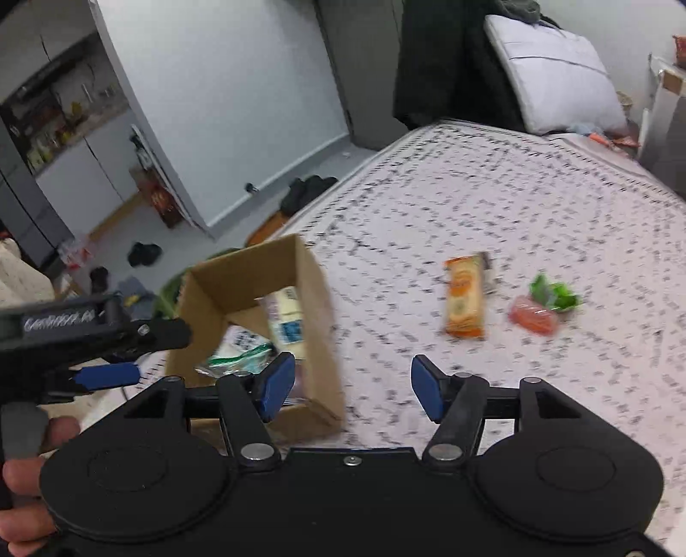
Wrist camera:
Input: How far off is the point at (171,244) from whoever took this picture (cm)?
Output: About 145 centimetres
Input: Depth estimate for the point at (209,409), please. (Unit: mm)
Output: About 82 millimetres
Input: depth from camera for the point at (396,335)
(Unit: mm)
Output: About 342 millimetres
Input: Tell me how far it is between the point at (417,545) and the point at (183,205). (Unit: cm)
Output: About 167 centimetres
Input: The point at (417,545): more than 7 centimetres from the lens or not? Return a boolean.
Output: False
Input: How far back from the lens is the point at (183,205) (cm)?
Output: About 141 centimetres
